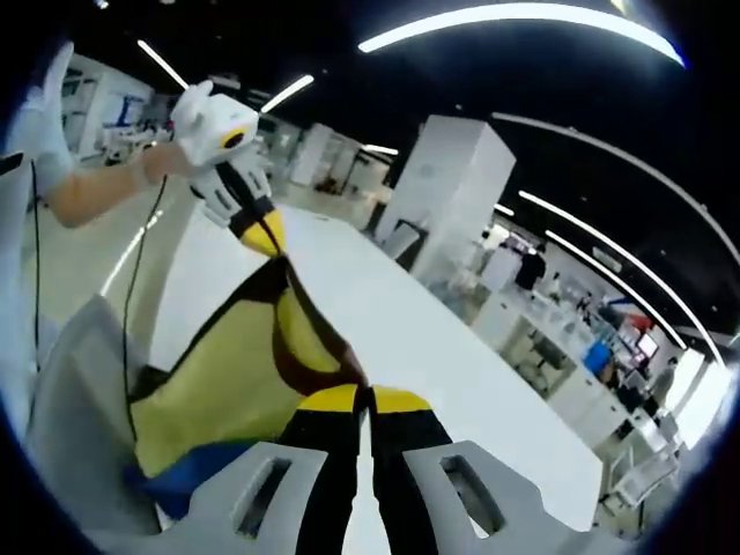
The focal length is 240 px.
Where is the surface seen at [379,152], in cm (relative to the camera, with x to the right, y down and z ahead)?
(34.7, -307.1, 541.7)

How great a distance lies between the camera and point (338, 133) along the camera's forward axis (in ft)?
17.405

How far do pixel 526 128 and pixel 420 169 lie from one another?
5.298ft

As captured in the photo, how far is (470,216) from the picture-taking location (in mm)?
2916

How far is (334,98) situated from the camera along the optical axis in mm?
3852

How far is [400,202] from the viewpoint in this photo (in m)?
3.300

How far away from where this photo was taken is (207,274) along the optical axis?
0.614 meters

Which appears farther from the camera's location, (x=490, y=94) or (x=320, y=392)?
(x=490, y=94)

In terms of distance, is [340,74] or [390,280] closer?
[390,280]

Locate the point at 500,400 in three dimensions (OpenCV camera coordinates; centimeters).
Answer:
(44.3, 40.4, 64.6)

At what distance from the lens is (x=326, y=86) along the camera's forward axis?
11.000 ft

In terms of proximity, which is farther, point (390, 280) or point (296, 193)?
point (296, 193)

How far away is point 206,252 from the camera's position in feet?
2.319

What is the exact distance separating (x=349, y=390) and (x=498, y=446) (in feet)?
2.074

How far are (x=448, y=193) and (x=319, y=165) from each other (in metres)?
3.878

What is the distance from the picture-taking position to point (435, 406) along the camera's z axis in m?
0.540

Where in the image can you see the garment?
[220, 393]

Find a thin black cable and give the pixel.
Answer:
[125,343]

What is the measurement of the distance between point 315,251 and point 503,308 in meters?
1.869

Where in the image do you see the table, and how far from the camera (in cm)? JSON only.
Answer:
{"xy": [428, 335], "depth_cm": 86.4}
